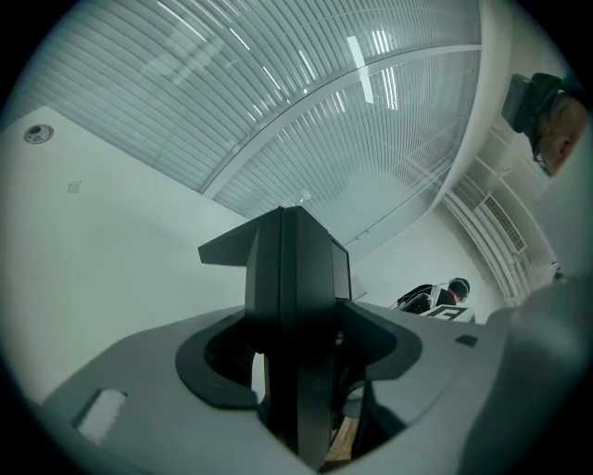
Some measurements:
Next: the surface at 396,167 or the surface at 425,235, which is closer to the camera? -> the surface at 396,167
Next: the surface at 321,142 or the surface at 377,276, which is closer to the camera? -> the surface at 321,142
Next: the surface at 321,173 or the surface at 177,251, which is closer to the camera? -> the surface at 177,251
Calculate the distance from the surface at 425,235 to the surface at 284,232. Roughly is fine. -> 274 centimeters
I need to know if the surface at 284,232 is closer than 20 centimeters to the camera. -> yes
